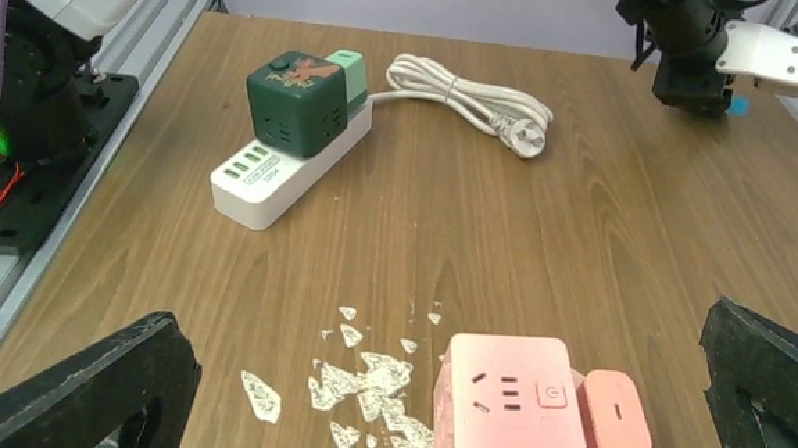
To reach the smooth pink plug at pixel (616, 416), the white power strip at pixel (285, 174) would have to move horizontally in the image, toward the right.
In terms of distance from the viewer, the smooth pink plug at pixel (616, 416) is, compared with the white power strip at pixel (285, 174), closer.
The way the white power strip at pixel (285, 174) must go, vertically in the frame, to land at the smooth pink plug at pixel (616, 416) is down.
